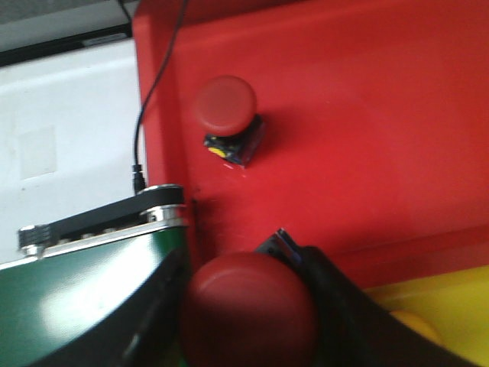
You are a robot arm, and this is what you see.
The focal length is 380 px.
Question: Judging by the image, how wide do you think the red button at pixel 226,99 is?
Answer: Approximately 3.7 centimetres.

Question: how far between the red button at pixel 226,99 and the red tray at pixel 369,166
Answer: Approximately 12.3 centimetres.

Question: Please tell me whether the red button at pixel 226,99 or the red tray is farther from the camera.
Answer: The red tray.

